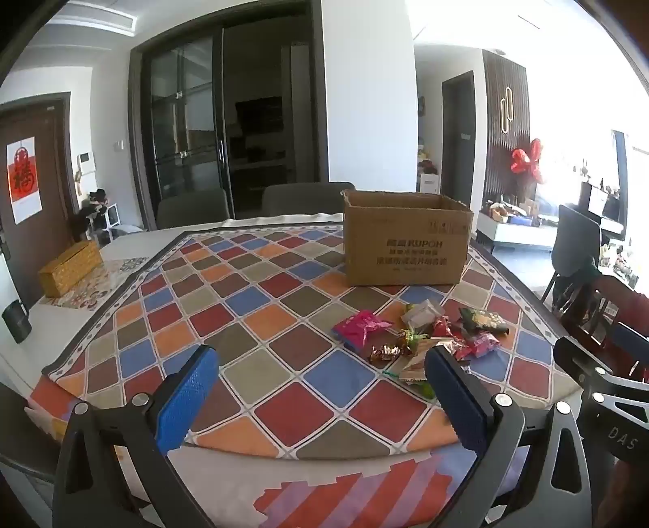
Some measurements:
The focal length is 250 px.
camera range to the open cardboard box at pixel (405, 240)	16 inches
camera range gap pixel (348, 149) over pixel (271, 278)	36 inches
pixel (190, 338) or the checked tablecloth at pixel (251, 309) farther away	The checked tablecloth at pixel (251, 309)
